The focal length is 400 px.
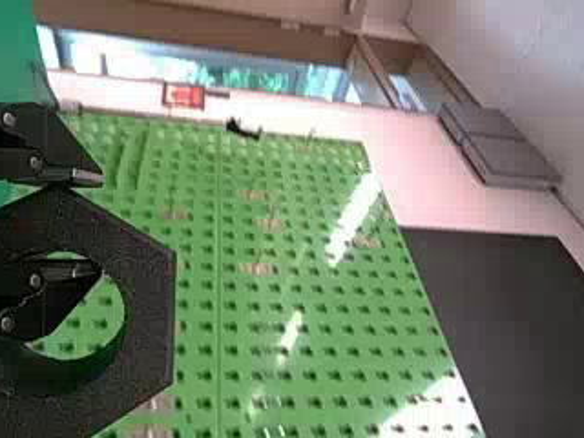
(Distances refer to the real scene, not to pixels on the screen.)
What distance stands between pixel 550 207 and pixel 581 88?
46.5cm

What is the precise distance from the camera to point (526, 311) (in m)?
1.051

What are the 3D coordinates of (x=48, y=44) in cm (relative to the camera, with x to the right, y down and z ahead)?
(-153.7, -110.2, 235.8)

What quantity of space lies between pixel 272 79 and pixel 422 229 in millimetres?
2593

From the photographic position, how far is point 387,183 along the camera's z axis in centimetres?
146.1

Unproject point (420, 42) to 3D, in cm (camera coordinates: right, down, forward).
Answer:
(83.0, -114.8, 263.5)

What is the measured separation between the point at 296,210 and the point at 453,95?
5.264ft

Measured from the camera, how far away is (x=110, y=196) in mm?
951

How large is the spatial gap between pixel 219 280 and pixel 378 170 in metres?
0.867

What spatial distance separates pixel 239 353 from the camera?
29.45 inches

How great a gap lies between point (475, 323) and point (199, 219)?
0.714m

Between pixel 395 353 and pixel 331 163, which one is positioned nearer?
pixel 395 353

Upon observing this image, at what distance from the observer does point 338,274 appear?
946 mm

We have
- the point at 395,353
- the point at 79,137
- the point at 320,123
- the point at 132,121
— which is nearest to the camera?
the point at 395,353

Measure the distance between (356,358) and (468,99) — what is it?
6.056 ft

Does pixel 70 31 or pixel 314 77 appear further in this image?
pixel 314 77

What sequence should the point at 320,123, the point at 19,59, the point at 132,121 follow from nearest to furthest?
the point at 19,59, the point at 132,121, the point at 320,123

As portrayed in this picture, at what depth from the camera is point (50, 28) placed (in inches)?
90.99

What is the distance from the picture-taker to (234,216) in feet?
3.290

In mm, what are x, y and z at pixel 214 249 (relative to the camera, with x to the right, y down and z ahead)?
(-183, 71, 913)

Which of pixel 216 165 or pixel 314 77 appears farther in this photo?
pixel 314 77

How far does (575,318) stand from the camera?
3.518 ft

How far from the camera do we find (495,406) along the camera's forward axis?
0.827 metres
